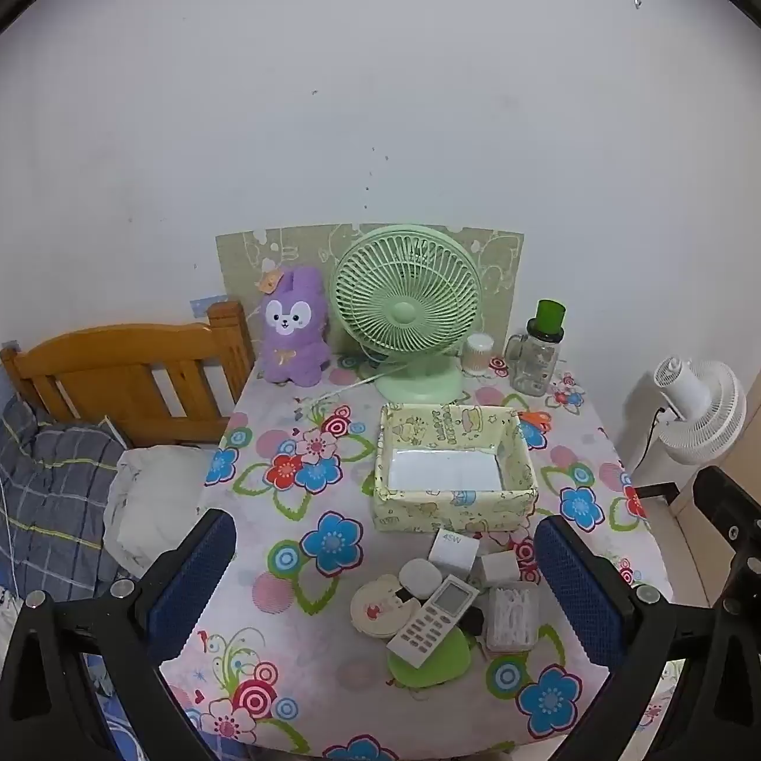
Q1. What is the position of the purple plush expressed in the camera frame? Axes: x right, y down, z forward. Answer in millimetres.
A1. [-160, -104, 645]

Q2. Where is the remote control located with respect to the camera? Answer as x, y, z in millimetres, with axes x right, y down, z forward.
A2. [84, 216, 374]

